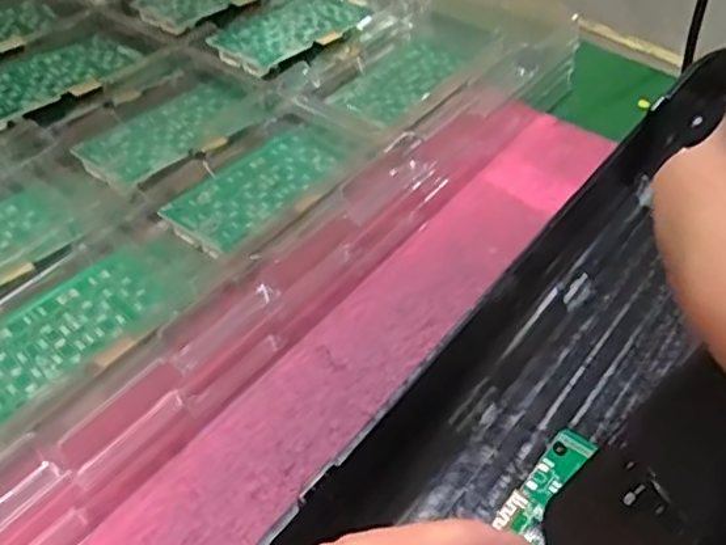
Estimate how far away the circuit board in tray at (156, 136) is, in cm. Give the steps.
Opposite edges: (93, 176), (258, 94)
True size ≈ 9.6 cm
Size in pixels = √((258 - 93)² + (176 - 94)²) = 184 px
Focal length ≈ 740 px
Depth = focal length · true size / size in pixels = 740 · 9.6 / 184 = 38.6 cm
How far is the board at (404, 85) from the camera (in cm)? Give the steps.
Opposite edges: (326, 101), (466, 58)
True size ≈ 8.3 cm
Size in pixels = √((466 - 326)² + (101 - 58)²) = 146 px
Depth = focal length · true size / size in pixels = 740 · 8.3 / 146 = 42.1 cm
